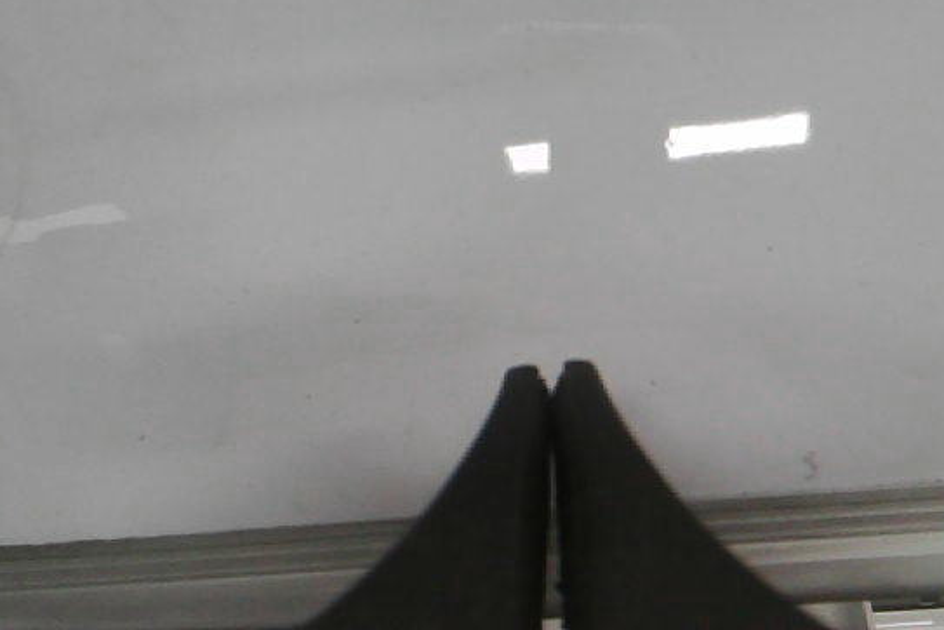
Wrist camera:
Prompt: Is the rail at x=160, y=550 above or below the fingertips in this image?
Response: Below

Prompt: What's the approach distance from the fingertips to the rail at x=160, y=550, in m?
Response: 0.036 metres

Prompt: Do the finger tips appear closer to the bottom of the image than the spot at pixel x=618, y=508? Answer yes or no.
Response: No

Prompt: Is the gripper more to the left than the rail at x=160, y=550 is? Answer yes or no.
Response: No

